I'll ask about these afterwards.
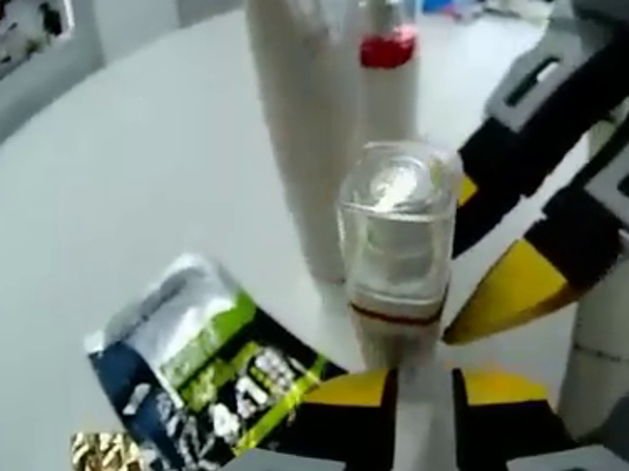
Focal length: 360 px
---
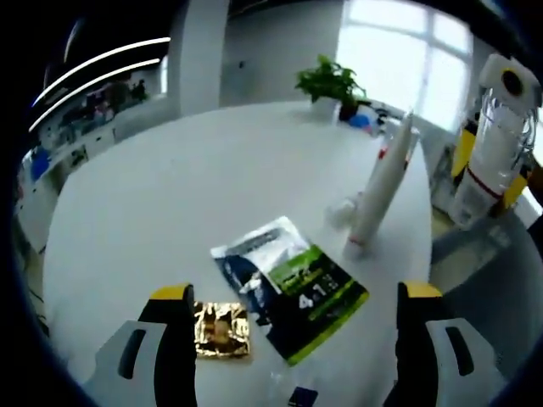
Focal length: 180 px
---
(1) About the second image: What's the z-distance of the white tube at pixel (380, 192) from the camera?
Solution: About 14.9 centimetres
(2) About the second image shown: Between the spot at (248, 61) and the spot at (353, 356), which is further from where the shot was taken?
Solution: The spot at (248, 61)
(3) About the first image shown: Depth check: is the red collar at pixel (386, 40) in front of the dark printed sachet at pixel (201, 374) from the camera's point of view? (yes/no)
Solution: Yes
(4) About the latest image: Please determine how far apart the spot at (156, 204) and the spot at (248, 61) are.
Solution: About 300.1 centimetres
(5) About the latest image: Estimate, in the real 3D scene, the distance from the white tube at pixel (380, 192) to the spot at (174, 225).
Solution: About 26.7 centimetres
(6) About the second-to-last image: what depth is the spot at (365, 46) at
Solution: About 13.0 centimetres
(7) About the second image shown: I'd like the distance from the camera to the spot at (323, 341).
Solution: About 13.6 centimetres
